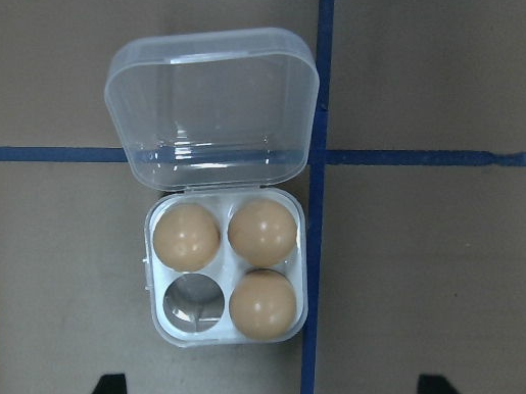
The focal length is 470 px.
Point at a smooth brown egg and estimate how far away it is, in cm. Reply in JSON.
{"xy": [264, 227], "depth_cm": 27.4}
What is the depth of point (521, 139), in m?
0.32
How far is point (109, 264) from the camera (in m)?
0.34
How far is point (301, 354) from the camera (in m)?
0.35
